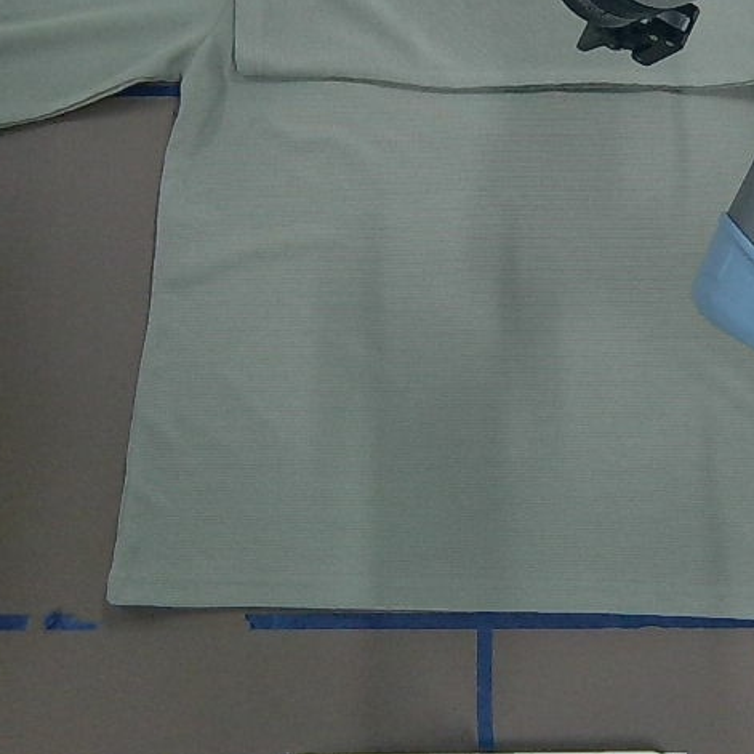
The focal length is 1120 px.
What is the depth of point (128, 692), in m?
0.737
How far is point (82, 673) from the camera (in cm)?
74.1
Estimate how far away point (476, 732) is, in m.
0.732
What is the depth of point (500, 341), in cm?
81.8
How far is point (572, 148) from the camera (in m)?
0.867
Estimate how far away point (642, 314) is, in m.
0.833
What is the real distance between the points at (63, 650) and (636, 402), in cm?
42.3
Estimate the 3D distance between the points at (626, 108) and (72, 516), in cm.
50.8
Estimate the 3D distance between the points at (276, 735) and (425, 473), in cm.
19.3
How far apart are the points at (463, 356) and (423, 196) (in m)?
0.128
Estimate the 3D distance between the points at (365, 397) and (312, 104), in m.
0.239
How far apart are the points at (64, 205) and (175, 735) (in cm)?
39.2
